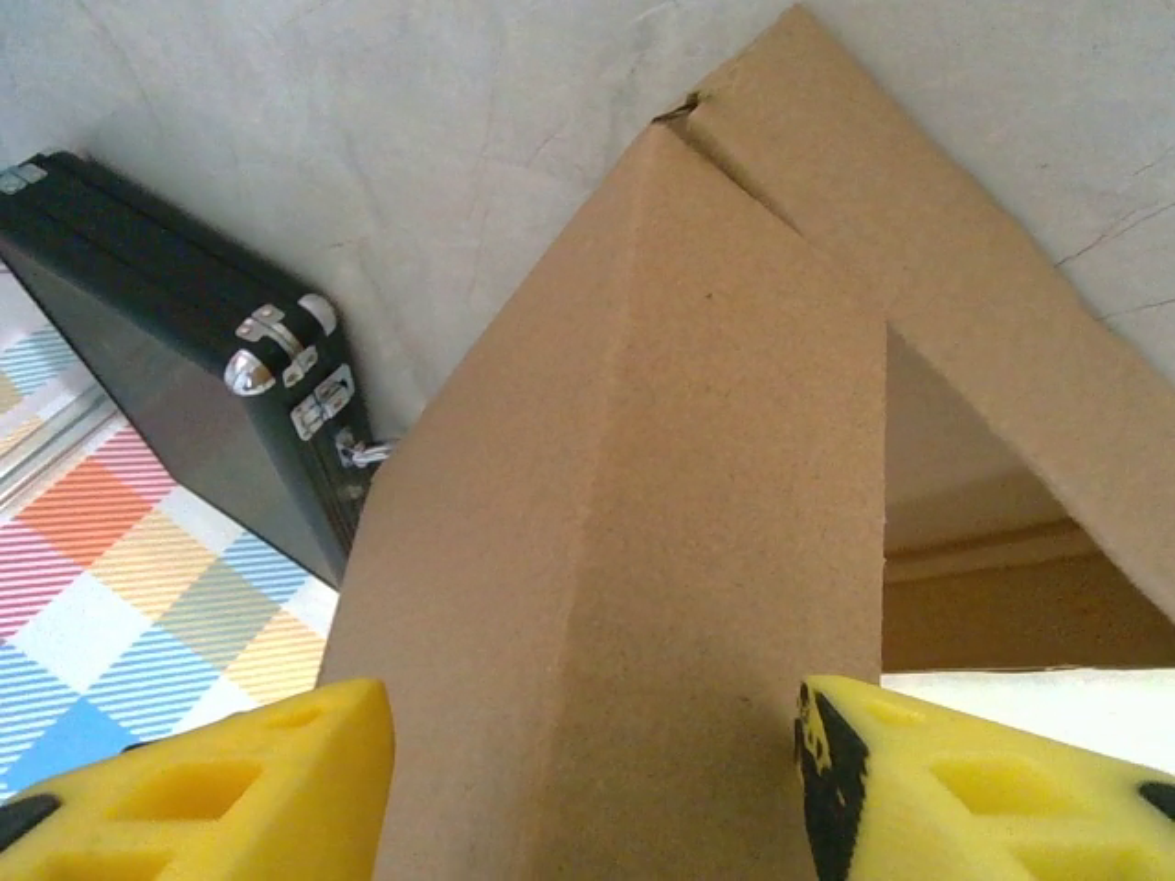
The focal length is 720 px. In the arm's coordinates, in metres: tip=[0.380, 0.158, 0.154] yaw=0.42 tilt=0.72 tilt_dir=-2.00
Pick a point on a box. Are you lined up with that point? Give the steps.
Box: at (790, 366)
Spot straight below the gripper: (594, 708)
Gap right in the picture ≈ -0.002 m
Gap up in the picture ≈ 0.004 m
Picture right, in the arm's axes = (cos(yaw), sin(yaw)) = (cos(0.42), sin(0.42)) = (0.913, 0.408)
Picture up, in the arm's axes = (-sin(yaw), cos(yaw)) = (-0.408, 0.913)
Move = gap right × picture right + gap up × picture up = -0.002 × (0.913, 0.408) + 0.004 × (-0.408, 0.913) = (-0.003, 0.003) m
Goal = tip + move = (0.380, 0.158) + (-0.003, 0.003) = (0.377, 0.161) m
Distance to move = √((-0.003)² + 0.003²) = 0.004 m
Lined up (within 0.02 m)? 0.004 < 0.02, so yes
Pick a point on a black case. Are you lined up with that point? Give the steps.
Black case: at (223, 356)
Spot straight below the gripper: (594, 708)
Gap right in the picture ≈ -0.252 m
Gap up in the picture ≈ -0.137 m (measured parallel to the ground, though from here the point appears above the landing spot)
Picture right, in the arm's axes = (cos(yaw), sin(yaw)) = (cos(0.42), sin(0.42)) = (0.913, 0.408)
Picture up, in the arm's axes = (-sin(yaw), cos(yaw)) = (-0.408, 0.913)
Move = gap right × picture right + gap up × picture up = -0.252 × (0.913, 0.408) + (-0.137) × (-0.408, 0.913) = (-0.174, -0.228) m
Goal = tip + move = (0.380, 0.158) + (-0.174, -0.228) = (0.206, -0.070) m
Distance to move = √((-0.174)² + (-0.228)²) = 0.287 m
Lined up (within 0.02 m)? 0.287 ≥ 0.02, so no
